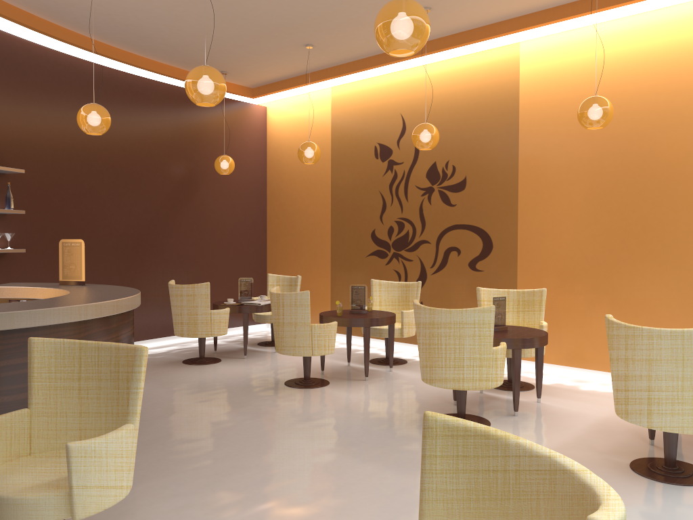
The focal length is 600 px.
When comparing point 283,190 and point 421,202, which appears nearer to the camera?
point 421,202

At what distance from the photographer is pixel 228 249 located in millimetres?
9680

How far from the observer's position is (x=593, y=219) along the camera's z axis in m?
6.57

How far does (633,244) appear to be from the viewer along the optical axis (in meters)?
6.29

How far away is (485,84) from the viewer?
24.4 feet

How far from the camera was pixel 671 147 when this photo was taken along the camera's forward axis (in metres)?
6.04

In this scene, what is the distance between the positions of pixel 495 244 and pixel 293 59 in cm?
371

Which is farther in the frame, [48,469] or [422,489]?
[48,469]

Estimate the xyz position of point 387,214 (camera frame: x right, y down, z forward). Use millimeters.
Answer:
(580, -638, 8503)

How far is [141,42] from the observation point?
7.57m

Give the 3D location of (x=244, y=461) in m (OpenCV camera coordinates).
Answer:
(-0.69, 1.37, 4.09)

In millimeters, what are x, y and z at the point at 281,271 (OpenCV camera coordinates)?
(-1093, 187, 10048)

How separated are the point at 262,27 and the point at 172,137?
257 cm

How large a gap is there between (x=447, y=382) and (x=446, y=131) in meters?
4.11

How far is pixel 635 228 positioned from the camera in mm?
6283

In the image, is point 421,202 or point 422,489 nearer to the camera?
point 422,489

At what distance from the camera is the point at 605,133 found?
6.47 metres

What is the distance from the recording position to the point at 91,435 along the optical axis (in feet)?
9.83

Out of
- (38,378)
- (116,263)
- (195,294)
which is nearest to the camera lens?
(38,378)

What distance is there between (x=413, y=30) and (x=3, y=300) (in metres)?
4.30

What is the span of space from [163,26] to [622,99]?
5.19 m

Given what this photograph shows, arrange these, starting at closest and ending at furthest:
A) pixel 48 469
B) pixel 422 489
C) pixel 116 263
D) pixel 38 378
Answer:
pixel 422 489, pixel 48 469, pixel 38 378, pixel 116 263

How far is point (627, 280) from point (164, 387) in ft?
16.3
